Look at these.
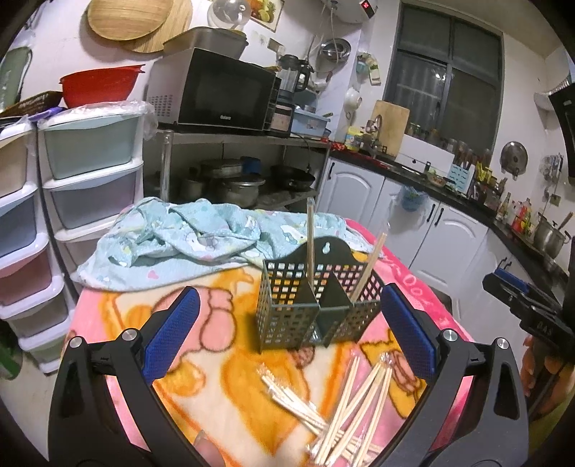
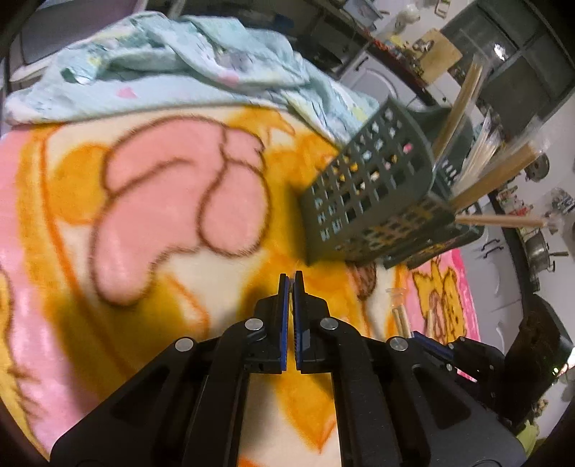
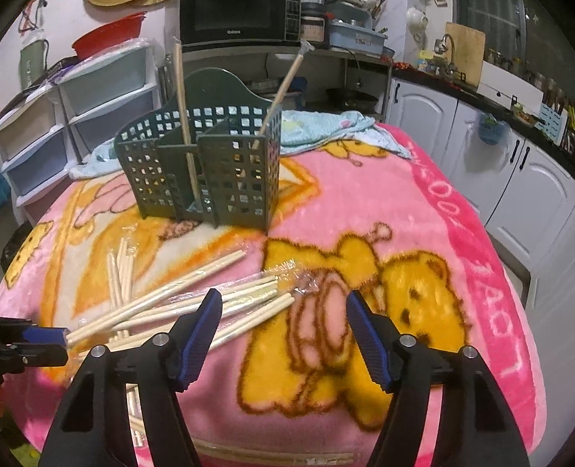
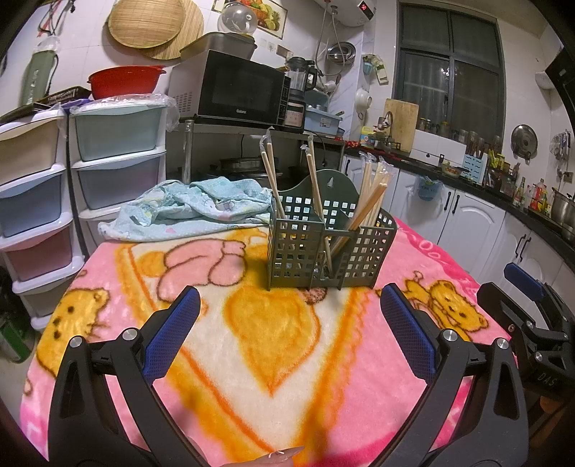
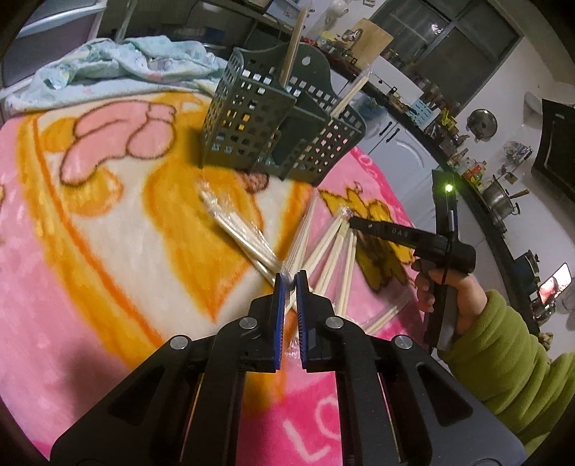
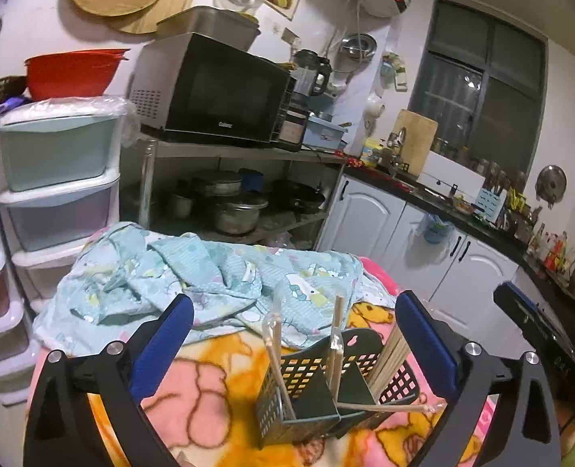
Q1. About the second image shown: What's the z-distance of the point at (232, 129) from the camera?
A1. Around 20.0 cm.

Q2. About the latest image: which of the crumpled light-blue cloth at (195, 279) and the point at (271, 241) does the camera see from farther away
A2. The point at (271, 241) is farther.

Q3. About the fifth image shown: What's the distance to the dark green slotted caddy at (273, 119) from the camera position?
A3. 20.4 cm from the camera.

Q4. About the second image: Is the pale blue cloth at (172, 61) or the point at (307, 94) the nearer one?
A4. That would be the pale blue cloth at (172, 61).

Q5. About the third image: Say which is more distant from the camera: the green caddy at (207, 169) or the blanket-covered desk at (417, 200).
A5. I think the blanket-covered desk.

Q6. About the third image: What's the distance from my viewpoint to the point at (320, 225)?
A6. I'd say 25.5 cm.

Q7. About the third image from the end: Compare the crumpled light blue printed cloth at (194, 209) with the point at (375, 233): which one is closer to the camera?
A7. The point at (375, 233) sits closer.

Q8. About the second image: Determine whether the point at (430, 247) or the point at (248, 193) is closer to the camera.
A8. The point at (248, 193), by the look of it.

